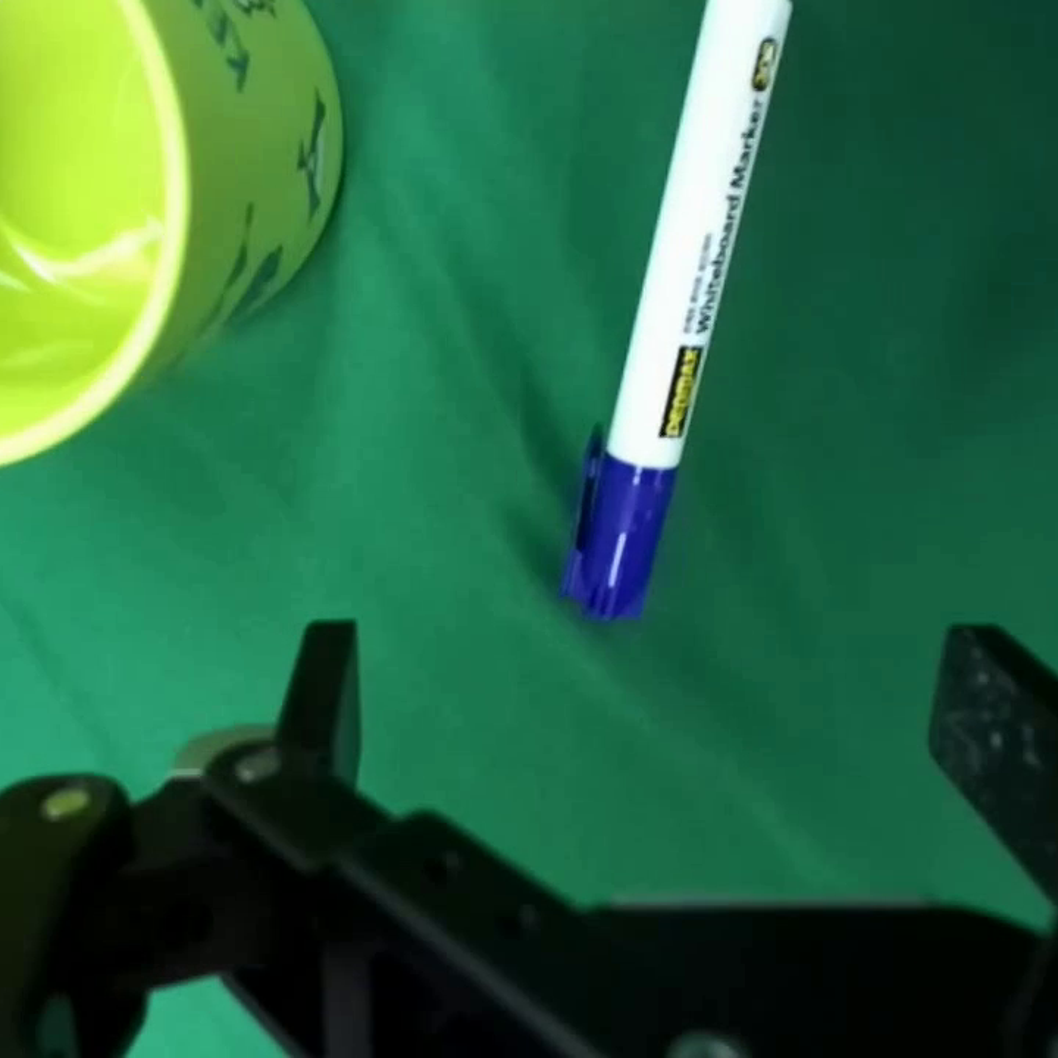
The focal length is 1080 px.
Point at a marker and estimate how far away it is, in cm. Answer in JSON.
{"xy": [689, 279], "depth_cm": 21.1}
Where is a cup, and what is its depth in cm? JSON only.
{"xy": [256, 193], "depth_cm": 16.1}
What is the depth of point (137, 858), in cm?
10.9
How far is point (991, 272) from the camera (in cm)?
21.5
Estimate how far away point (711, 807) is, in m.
0.27
